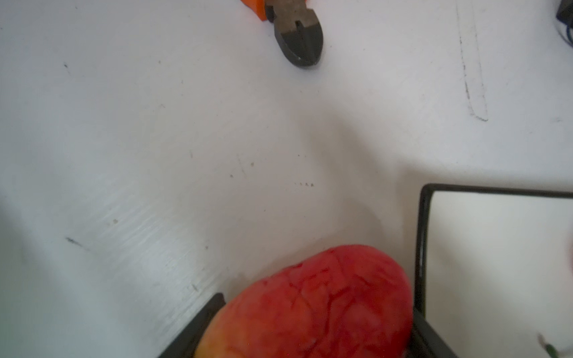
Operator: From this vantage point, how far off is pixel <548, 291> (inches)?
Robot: The camera is 3.9 in from pixel <548, 291>.
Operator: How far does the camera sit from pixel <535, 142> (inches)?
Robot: Somewhere near 4.8 in.
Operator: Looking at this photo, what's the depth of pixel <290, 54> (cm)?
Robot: Close to 12.2 cm.
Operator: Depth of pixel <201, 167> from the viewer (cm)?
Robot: 11.8 cm.
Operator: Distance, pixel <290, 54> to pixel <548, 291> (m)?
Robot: Roughly 0.171 m in a straight line.
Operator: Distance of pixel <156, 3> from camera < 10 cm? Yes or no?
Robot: No.
